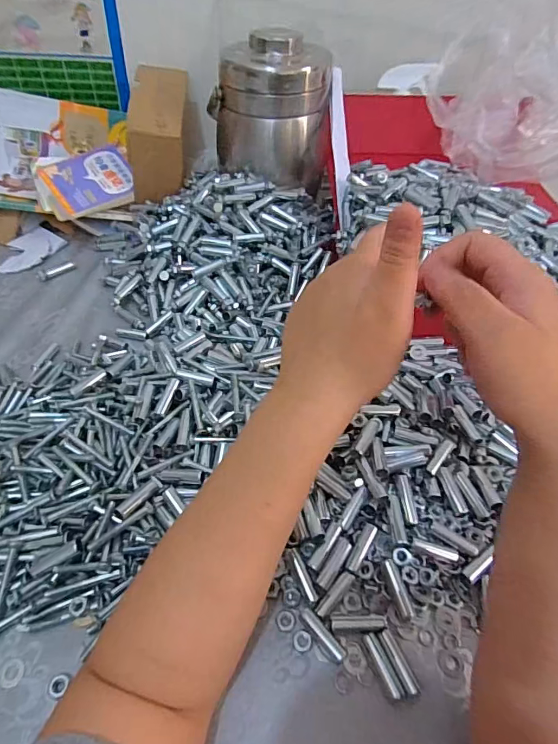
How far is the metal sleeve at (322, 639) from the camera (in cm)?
30.7
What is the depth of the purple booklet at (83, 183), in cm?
63.8
